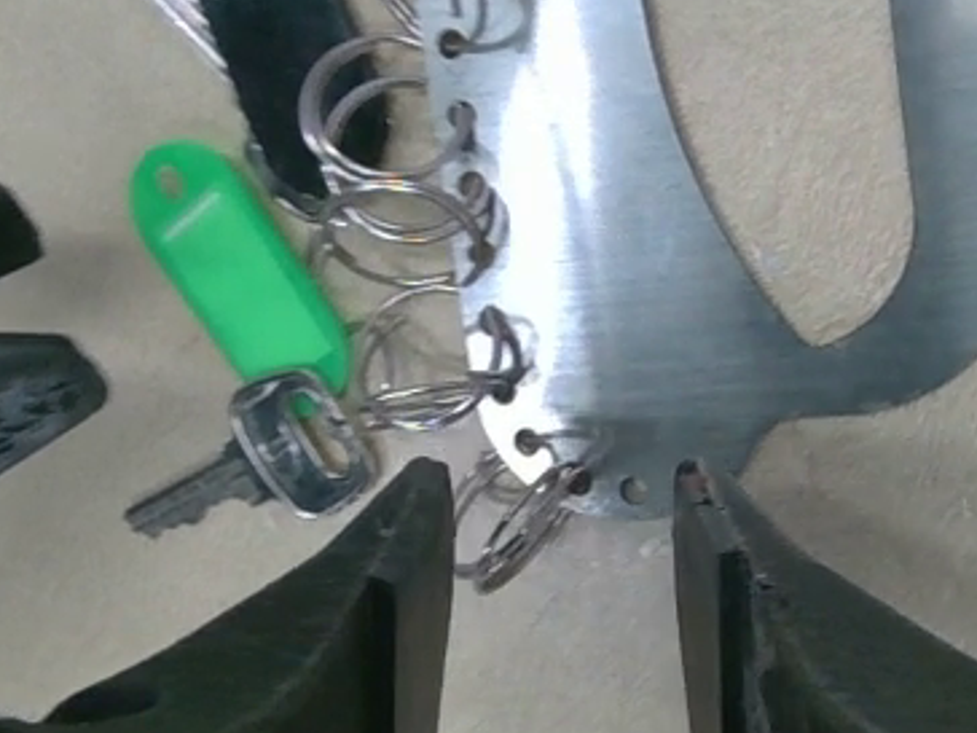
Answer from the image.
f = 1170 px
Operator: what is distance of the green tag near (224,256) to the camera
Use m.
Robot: 0.181
